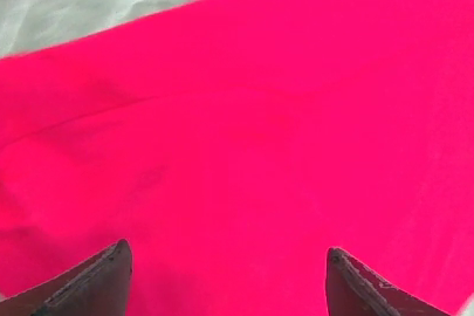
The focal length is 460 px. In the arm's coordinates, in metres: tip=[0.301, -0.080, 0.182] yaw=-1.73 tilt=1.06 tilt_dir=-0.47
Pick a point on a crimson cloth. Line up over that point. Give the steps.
Crimson cloth: pixel (368, 102)
Where the gripper would land: (114, 250)
Error right in the picture ≈ 0.214 m
Error up in the picture ≈ 0.131 m
Picture right, in the arm's axes = (cos(yaw), sin(yaw)) = (cos(-1.73), sin(-1.73)) = (-0.159, -0.987)
Picture up, in the arm's axes = (-sin(yaw), cos(yaw)) = (0.987, -0.159)
Move = error right · picture right + error up · picture up = 0.214 · (-0.159, -0.987) + 0.131 · (0.987, -0.159) = (0.095, -0.232) m
New position = tip + move = (0.301, -0.080) + (0.095, -0.232) = (0.396, -0.312) m
Length of the move = √(0.095² + (-0.232)²) = 0.251 m
Lined up already (within 0.02 m)? 0.251 ≥ 0.02, so no
